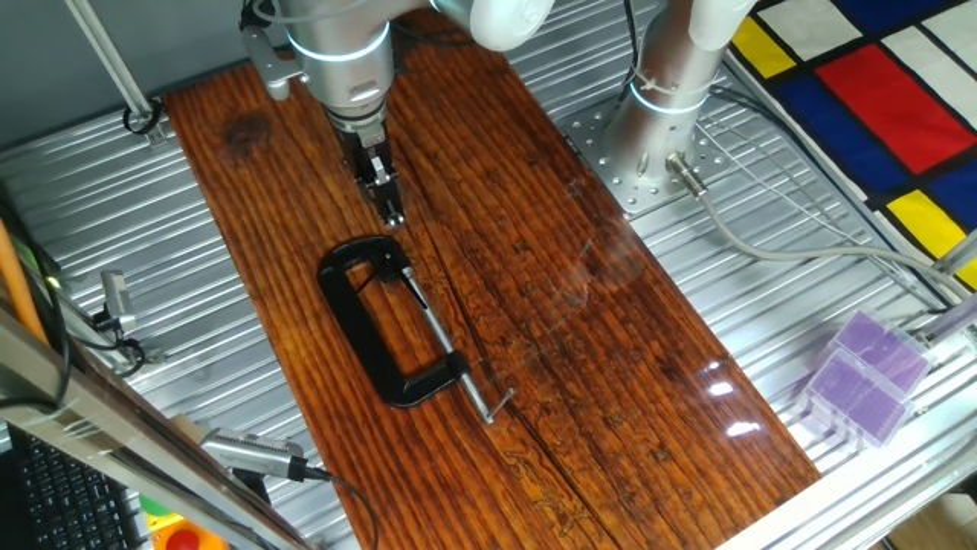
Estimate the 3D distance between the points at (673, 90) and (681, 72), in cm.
3.7
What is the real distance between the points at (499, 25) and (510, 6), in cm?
1.8
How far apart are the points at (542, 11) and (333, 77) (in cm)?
21.6
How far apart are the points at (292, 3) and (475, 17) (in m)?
0.17
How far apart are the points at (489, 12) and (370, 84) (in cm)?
16.9
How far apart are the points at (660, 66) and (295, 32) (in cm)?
56.0
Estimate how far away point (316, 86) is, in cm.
72.6
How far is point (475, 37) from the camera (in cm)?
64.6
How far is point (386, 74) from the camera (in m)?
0.74
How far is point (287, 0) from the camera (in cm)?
63.2
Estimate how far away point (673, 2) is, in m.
0.93
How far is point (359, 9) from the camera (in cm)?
64.3
